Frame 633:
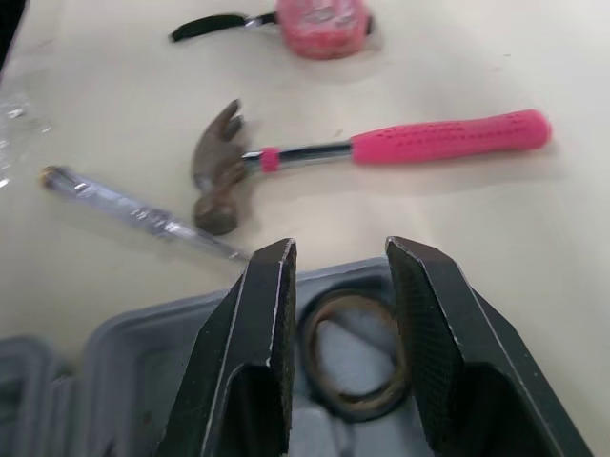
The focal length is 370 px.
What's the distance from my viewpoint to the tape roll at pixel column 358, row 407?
The distance between the lens and the tape roll at pixel column 358, row 407 is 120 mm.
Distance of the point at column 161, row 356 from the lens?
The camera is separated from the point at column 161, row 356 by 134 mm.
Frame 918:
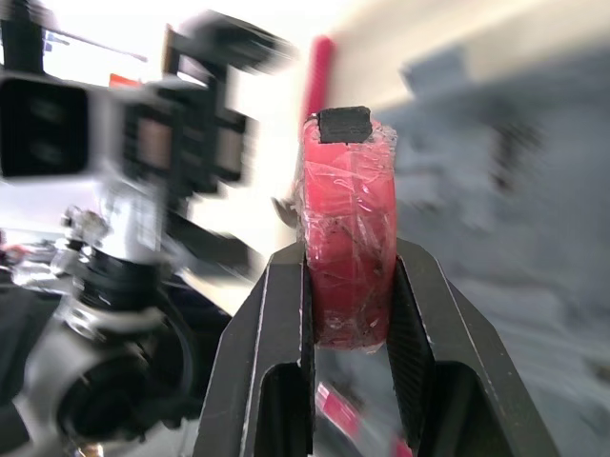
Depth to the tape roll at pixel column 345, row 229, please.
In camera coordinates, the tape roll at pixel column 345, row 229 has a depth of 71 mm.
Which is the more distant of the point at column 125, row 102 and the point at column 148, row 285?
For the point at column 125, row 102 versus the point at column 148, row 285, the deeper object is the point at column 148, row 285.
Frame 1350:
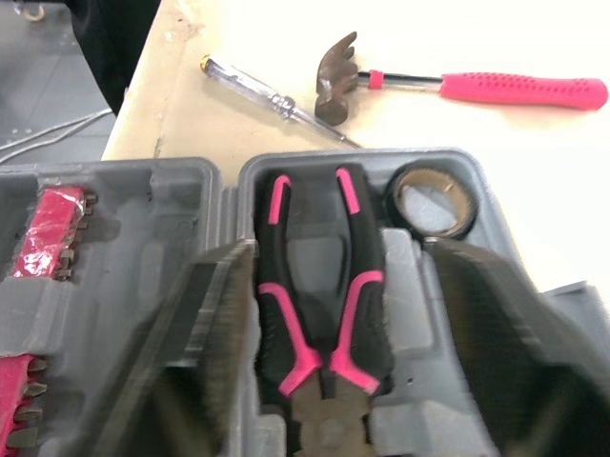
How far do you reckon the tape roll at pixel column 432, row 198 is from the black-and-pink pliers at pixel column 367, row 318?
The straight-line distance between the tape roll at pixel column 432, row 198 and the black-and-pink pliers at pixel column 367, row 318 is 84 mm.
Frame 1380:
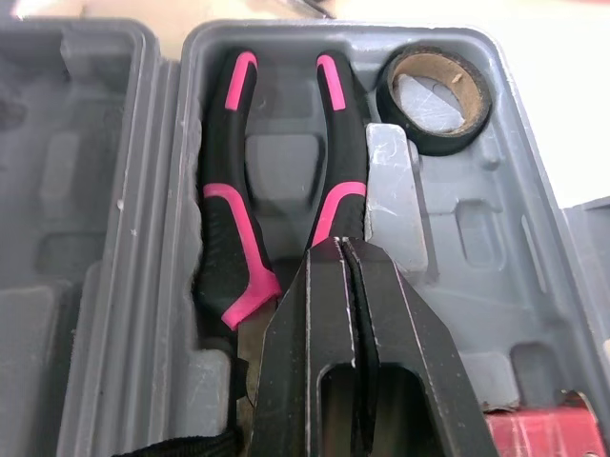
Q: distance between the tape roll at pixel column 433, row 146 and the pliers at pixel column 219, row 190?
From the tape roll at pixel column 433, row 146 to the pliers at pixel column 219, row 190 it is 75 mm.
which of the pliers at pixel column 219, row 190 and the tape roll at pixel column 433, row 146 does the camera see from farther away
Of the pliers at pixel column 219, row 190 and the tape roll at pixel column 433, row 146, the one sitting further away is the tape roll.
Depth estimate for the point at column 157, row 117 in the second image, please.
The point at column 157, row 117 in the second image sits 175 mm from the camera.
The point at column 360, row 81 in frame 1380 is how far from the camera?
The distance from the camera to the point at column 360, row 81 in frame 1380 is 141 mm.
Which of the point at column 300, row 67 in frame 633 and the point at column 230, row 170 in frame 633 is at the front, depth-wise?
In the comparison between the point at column 300, row 67 in frame 633 and the point at column 230, row 170 in frame 633, the closer to the camera is the point at column 230, row 170 in frame 633.
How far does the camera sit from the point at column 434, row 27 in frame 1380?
The camera sees the point at column 434, row 27 in frame 1380 at a depth of 137 mm.
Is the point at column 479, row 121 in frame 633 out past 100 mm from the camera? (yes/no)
yes
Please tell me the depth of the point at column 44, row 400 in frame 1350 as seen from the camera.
The estimated depth of the point at column 44, row 400 in frame 1350 from the camera is 135 mm.
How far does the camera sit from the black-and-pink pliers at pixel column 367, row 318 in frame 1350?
The depth at the black-and-pink pliers at pixel column 367, row 318 in frame 1350 is 129 mm.
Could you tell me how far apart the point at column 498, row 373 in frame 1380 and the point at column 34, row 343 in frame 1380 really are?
The 3D distance between the point at column 498, row 373 in frame 1380 and the point at column 34, row 343 in frame 1380 comes to 124 mm.
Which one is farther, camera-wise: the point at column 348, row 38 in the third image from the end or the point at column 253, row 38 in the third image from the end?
Between the point at column 348, row 38 in the third image from the end and the point at column 253, row 38 in the third image from the end, the one lying at greater depth is the point at column 348, row 38 in the third image from the end.
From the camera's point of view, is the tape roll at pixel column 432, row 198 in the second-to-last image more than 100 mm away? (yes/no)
yes
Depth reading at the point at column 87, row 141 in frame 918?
The image puts the point at column 87, row 141 in frame 918 at a depth of 173 mm.
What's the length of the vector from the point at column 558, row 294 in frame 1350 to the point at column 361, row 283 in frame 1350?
As the crow flies, the point at column 558, row 294 in frame 1350 to the point at column 361, row 283 in frame 1350 is 90 mm.
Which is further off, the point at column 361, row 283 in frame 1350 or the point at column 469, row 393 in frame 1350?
Between the point at column 361, row 283 in frame 1350 and the point at column 469, row 393 in frame 1350, the object deeper in the scene is the point at column 361, row 283 in frame 1350.
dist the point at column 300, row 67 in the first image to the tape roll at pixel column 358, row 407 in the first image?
The direct distance between the point at column 300, row 67 in the first image and the tape roll at pixel column 358, row 407 in the first image works out to 211 mm.
